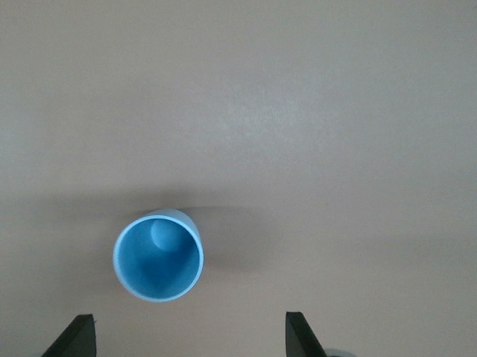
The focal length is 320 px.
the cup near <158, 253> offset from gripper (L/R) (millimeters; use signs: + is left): 48
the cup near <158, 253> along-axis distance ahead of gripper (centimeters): 20.3
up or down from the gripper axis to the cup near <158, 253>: down
